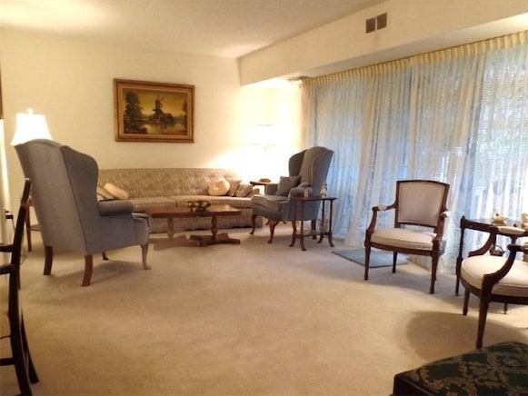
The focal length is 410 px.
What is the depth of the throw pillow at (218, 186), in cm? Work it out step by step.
Edges: (207, 187), (230, 187)
Physical span ~ 34.7 cm
Span in pixels = 230 - 207 = 23 px
Distance = focal length * physical span / span in pixels = 410 * 34.7 / 23 = 618.6 cm
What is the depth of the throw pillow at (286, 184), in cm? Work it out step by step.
Edges: (275, 195), (299, 176)
Physical span ~ 42.6 cm
Span in pixels = sqrt((299 - 275)**2 + (195 - 176)**2) = 31 px
Distance = focal length * physical span / span in pixels = 410 * 42.6 / 31 = 563.4 cm
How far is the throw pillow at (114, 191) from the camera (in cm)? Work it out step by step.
Edges: (103, 185), (128, 198)
Physical span ~ 37.4 cm
Span in pixels = sqrt((128 - 103)**2 + (198 - 185)**2) = 28 px
Distance = focal length * physical span / span in pixels = 410 * 37.4 / 28 = 547.6 cm
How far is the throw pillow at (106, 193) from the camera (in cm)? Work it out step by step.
Edges: (97, 196), (115, 196)
Physical span ~ 23.0 cm
Span in pixels = 115 - 97 = 18 px
Distance = focal length * physical span / span in pixels = 410 * 23.0 / 18 = 523.9 cm
